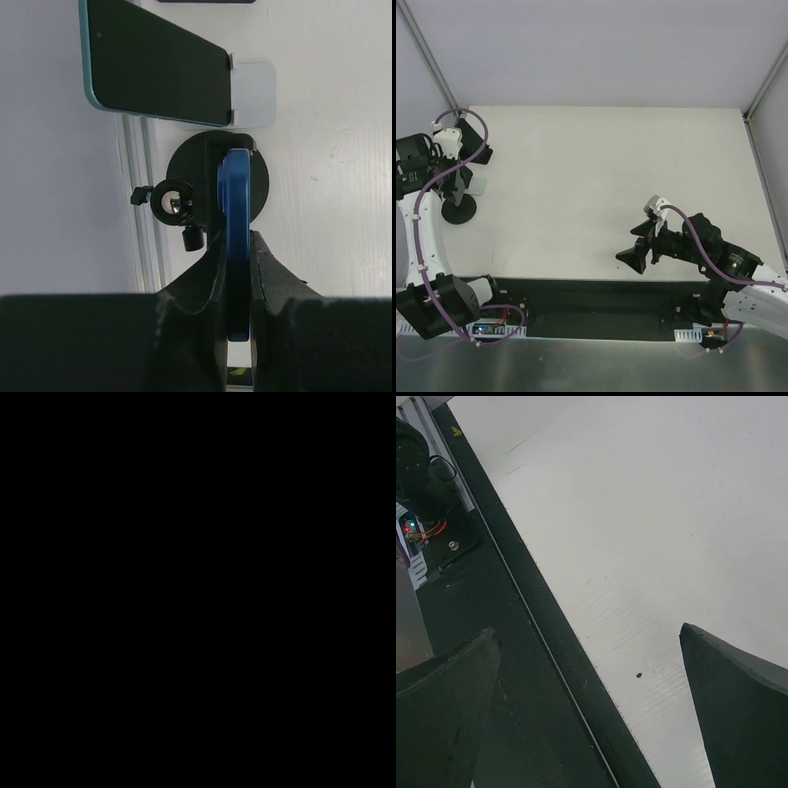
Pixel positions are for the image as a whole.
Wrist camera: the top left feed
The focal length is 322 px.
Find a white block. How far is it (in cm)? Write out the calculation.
Position in the image: (254, 94)
Opposite edges: (252, 127), (254, 61)
Size in the image = √((254 - 252)² + (127 - 61)²) = 66 px
Actual size ≈ 6.8 cm
Depth = focal length × actual size / size in the image = 322 × 6.8 / 66 = 33.2 cm
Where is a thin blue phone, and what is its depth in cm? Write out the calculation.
Position in the image: (236, 188)
Opposite edges: (233, 149), (233, 341)
Size in the image = 341 - 149 = 192 px
Actual size ≈ 6.7 cm
Depth = focal length × actual size / size in the image = 322 × 6.7 / 192 = 11.2 cm
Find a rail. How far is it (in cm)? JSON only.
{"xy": [140, 237], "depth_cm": 38.9}
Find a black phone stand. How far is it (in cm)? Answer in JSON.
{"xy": [193, 159], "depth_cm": 35.0}
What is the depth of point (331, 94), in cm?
32.4
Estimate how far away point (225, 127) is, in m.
0.35
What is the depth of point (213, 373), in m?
0.07
